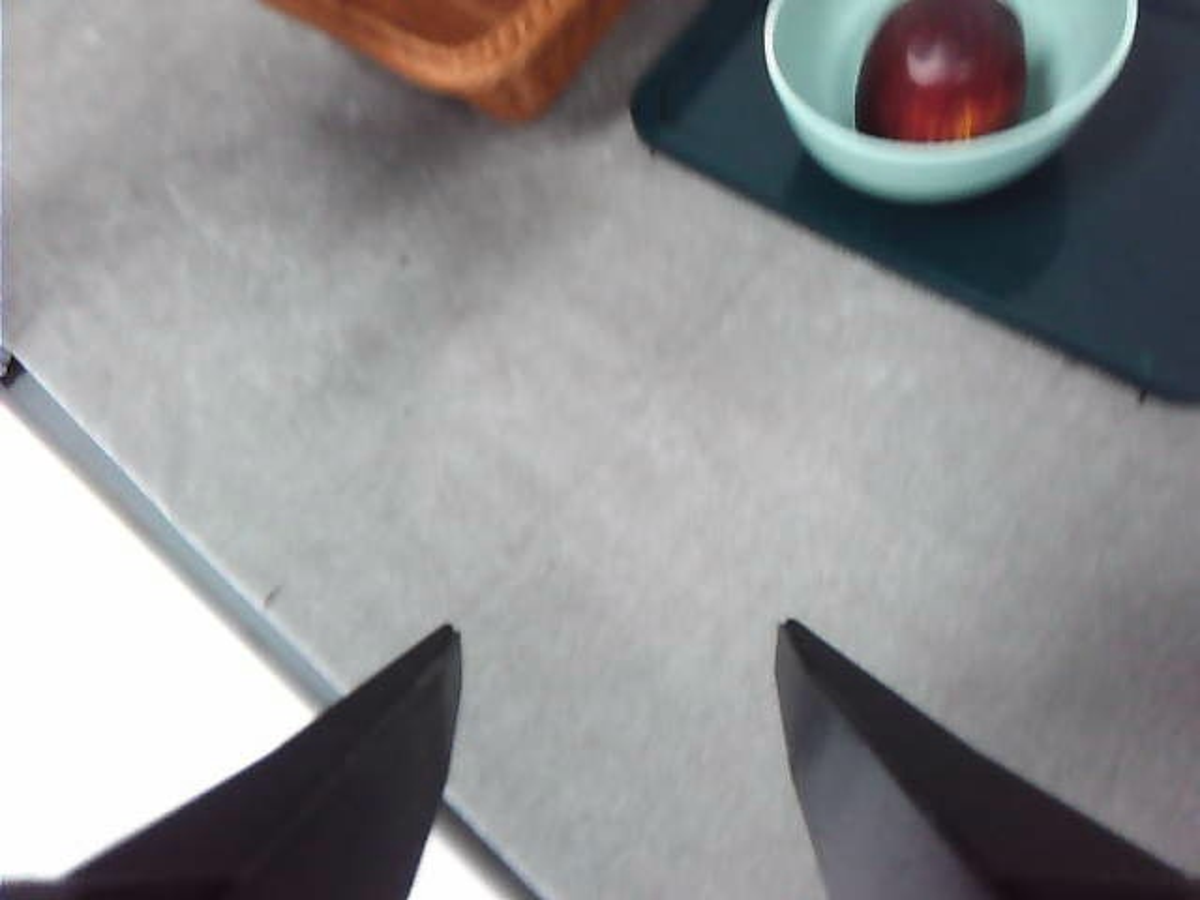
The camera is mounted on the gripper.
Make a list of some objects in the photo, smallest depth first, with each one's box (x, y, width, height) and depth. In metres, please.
1. dark red apple: [857, 0, 171, 142]; 0.288 m
2. dark blue tray: [634, 0, 566, 401]; 0.306 m
3. light green bowl: [765, 0, 373, 202]; 0.330 m

